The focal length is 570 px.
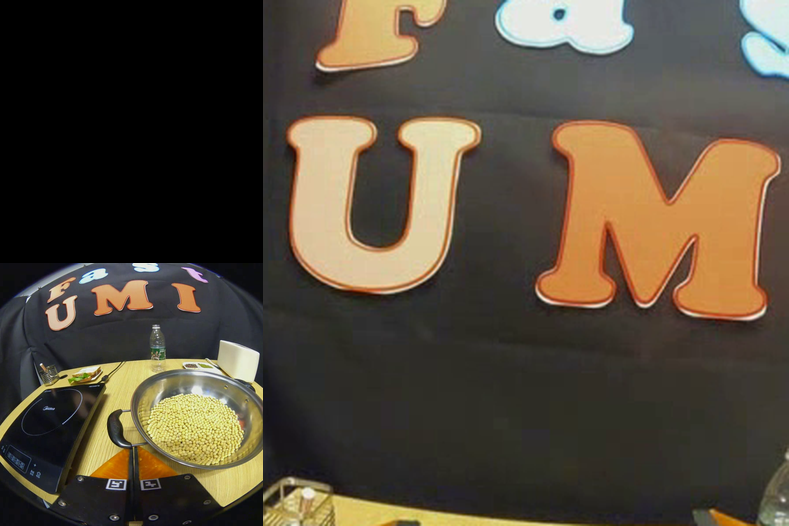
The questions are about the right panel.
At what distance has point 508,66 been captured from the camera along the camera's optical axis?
2.907 feet

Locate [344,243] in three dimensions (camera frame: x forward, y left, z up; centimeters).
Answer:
(89.8, 30.0, 3.7)

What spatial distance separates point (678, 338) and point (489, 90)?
1.806ft

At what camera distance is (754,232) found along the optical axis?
0.84 metres

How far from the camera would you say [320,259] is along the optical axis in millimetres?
901

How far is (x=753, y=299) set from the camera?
844mm

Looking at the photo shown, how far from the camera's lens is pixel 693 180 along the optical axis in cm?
85.6

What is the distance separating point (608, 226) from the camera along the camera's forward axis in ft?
2.85

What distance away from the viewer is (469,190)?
2.902ft

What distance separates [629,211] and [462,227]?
26.4cm

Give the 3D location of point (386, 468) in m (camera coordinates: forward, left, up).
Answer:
(0.888, 0.242, -0.400)

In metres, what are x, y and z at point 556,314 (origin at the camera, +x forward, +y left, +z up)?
(0.870, -0.046, -0.090)

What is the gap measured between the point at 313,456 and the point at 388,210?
51.3 cm

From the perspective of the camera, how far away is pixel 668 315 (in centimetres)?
85.6

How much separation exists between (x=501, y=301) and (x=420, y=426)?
274mm

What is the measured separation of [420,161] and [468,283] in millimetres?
239

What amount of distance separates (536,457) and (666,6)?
35.38 inches

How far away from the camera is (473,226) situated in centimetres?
88.3
